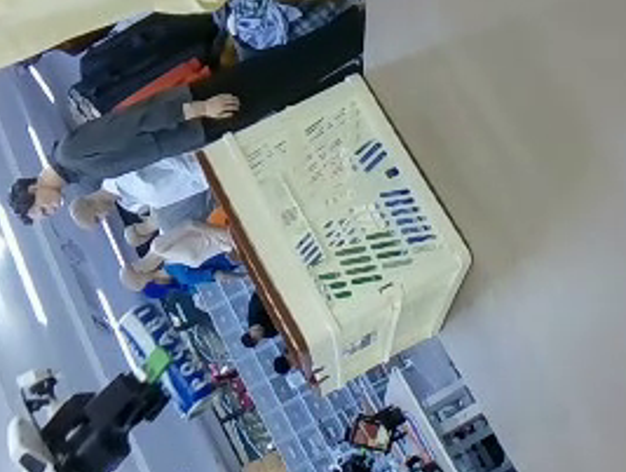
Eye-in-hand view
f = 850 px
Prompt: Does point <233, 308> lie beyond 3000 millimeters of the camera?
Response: yes

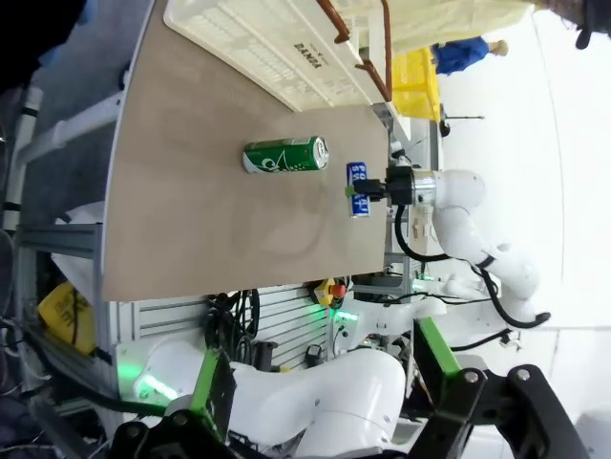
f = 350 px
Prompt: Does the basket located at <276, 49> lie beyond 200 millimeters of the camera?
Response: yes

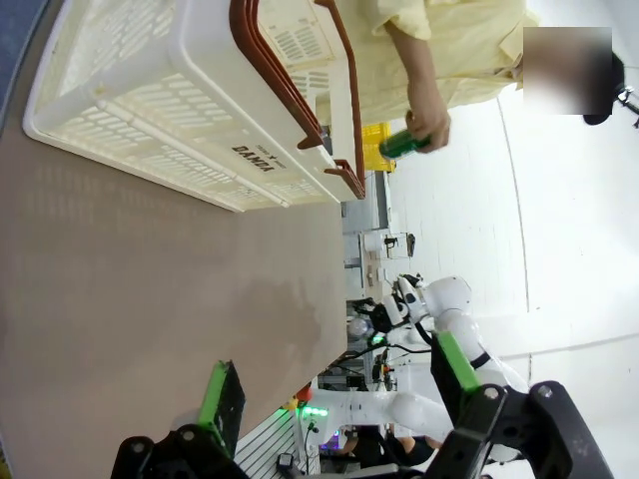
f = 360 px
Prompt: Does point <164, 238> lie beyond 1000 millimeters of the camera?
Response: no

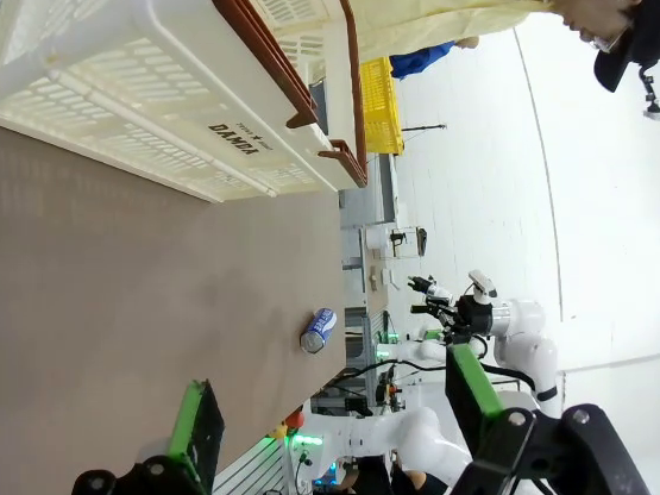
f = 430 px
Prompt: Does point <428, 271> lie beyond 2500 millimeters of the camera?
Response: yes

